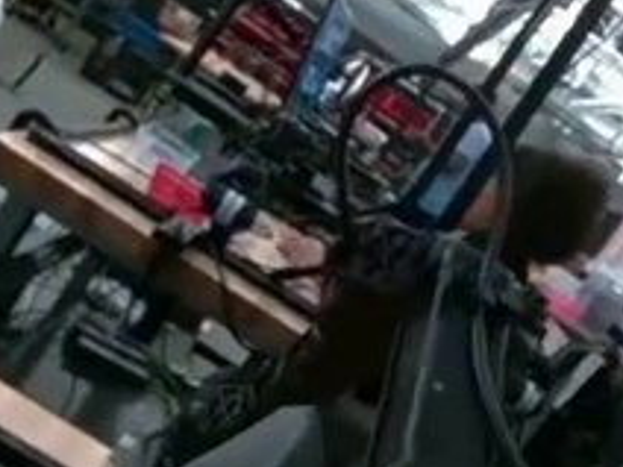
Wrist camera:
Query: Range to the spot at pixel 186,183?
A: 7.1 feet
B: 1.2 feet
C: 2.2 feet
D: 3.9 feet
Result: A: 7.1 feet
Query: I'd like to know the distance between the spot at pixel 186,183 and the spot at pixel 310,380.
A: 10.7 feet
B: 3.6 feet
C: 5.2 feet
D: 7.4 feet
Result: C: 5.2 feet
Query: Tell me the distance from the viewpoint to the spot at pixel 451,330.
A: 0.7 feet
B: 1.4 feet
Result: B: 1.4 feet
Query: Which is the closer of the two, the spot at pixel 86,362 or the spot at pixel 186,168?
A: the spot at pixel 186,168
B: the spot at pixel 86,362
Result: A: the spot at pixel 186,168
